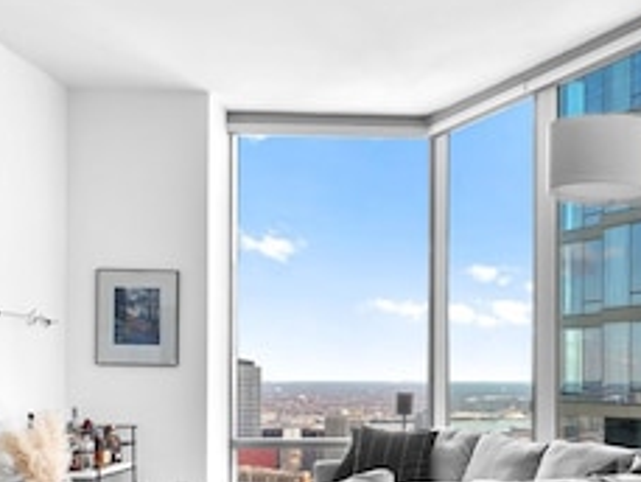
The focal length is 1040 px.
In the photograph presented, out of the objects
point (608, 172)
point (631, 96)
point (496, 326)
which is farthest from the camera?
point (496, 326)

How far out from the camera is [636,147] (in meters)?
3.48

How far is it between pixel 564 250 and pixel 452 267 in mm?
1257

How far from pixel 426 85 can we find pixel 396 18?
1.33 meters

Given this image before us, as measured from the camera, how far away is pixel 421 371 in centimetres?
767

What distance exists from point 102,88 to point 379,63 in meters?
1.89

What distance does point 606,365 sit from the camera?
606cm

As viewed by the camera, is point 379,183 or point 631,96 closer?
point 631,96

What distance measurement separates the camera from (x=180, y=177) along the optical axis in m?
7.16

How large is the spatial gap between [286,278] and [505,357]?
1.70 m

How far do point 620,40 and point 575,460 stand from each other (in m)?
2.30

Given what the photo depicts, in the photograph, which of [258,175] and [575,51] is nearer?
[575,51]

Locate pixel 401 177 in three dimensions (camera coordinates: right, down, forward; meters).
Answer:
(0.59, -0.45, 7.95)

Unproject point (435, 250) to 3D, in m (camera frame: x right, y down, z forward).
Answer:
(0.82, 0.09, 7.75)

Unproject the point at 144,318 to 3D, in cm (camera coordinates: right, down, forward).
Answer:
(-120, 52, 699)

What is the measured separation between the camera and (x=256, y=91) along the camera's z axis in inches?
284

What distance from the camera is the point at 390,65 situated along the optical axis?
264 inches

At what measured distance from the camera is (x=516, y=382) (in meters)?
6.90

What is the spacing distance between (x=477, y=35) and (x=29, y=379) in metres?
3.36

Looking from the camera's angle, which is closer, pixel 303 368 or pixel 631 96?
pixel 631 96

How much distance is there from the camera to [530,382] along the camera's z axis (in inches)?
265

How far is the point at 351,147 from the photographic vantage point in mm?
7951

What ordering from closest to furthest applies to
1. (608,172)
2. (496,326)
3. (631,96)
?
(608,172) → (631,96) → (496,326)
